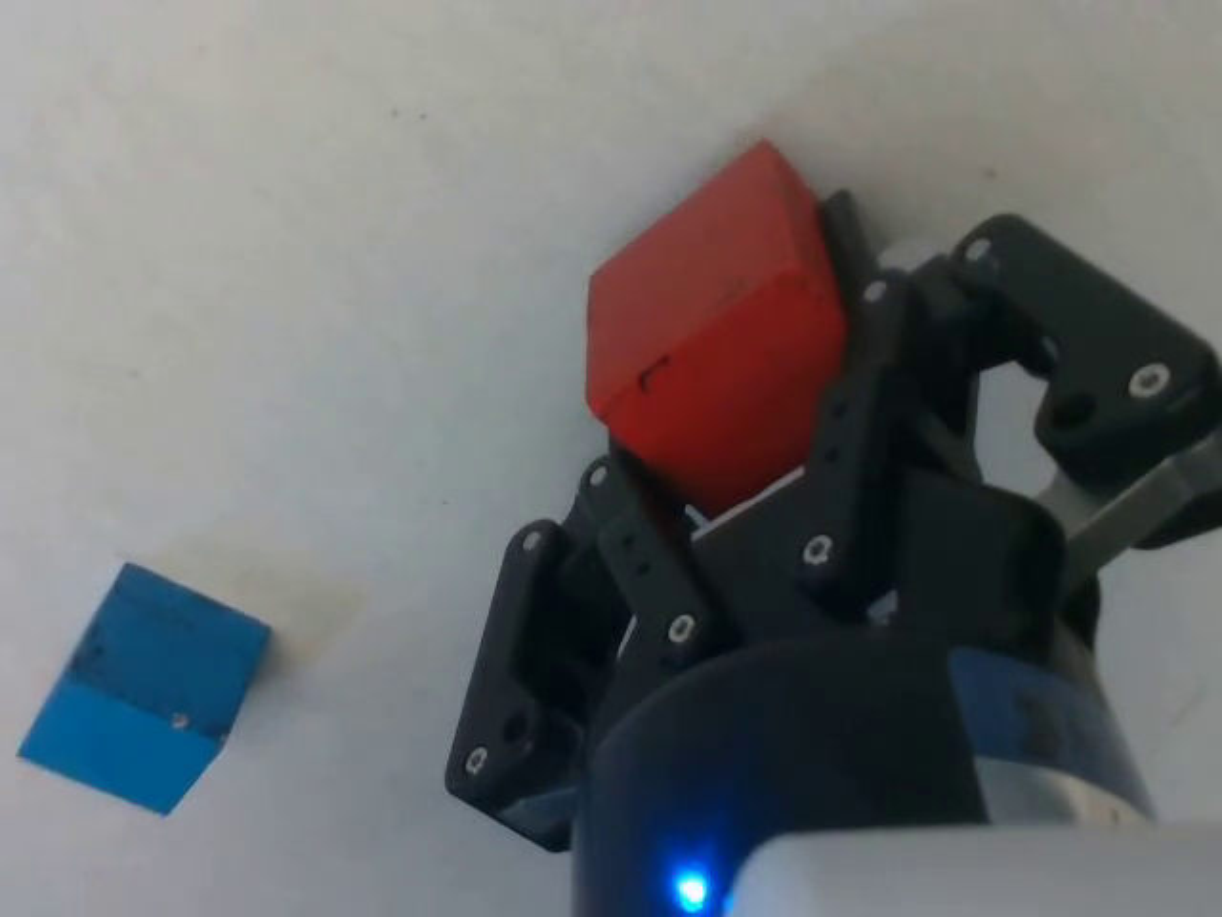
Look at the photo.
The width of the blue cube is 5.0 centimeters.
The depth at the blue cube is 34.7 centimeters.
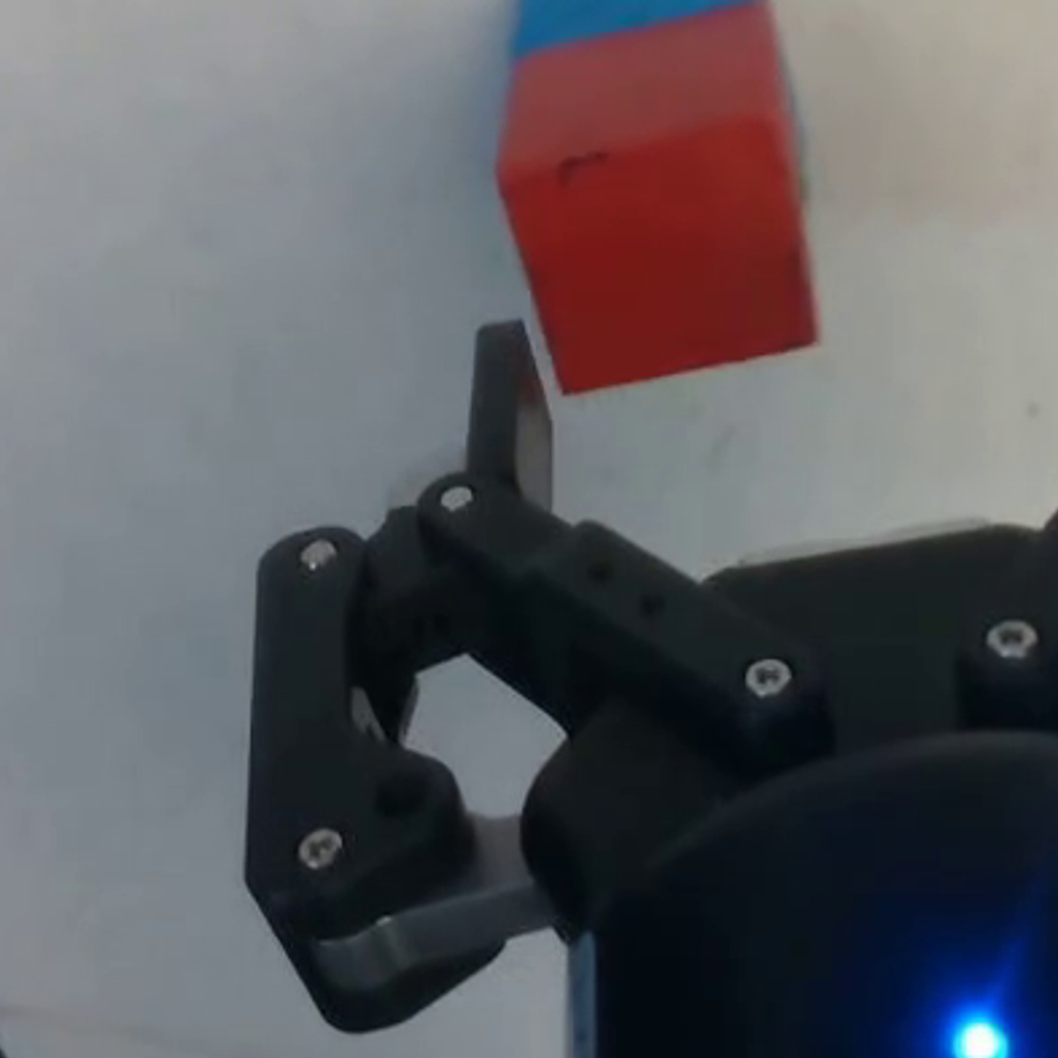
The width of the red cube is 5.1 centimeters.
The depth at the red cube is 28.1 centimeters.
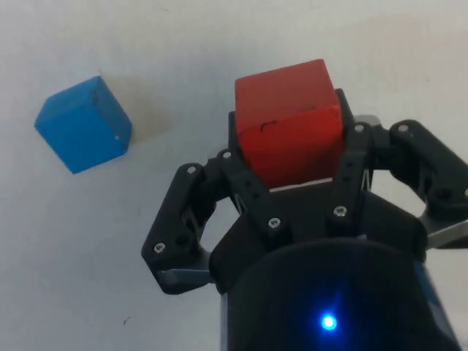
The depth at the blue cube is 33.2 centimeters.
